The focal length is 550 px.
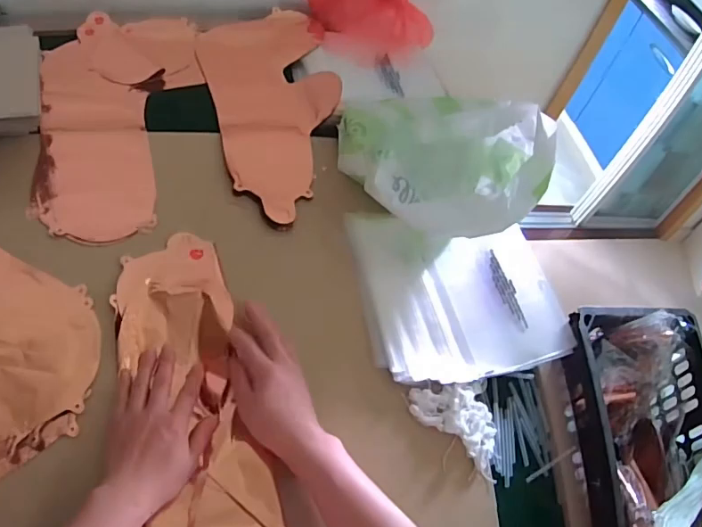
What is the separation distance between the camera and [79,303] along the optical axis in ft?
1.650

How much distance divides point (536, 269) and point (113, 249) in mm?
559

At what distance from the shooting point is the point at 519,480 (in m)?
0.598

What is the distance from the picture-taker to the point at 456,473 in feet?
1.836

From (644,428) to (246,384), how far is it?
0.634 m

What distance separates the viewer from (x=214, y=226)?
613mm

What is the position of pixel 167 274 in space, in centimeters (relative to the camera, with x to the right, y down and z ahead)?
(-19.1, 1.1, 55.2)

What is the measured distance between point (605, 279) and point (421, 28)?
1.349 meters

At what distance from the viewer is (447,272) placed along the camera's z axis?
68.1 centimetres

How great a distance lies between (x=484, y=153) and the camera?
2.448 feet

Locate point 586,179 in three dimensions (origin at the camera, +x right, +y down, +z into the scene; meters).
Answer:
(1.133, -0.374, 2.388)

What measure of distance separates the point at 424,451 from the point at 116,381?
32.6cm

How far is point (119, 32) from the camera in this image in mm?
749

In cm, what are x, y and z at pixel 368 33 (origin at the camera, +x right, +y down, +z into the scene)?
(5.0, -39.0, 89.7)

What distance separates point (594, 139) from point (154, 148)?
2.295 m

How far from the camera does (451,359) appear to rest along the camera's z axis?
0.614 m

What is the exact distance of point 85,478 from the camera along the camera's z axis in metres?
0.420
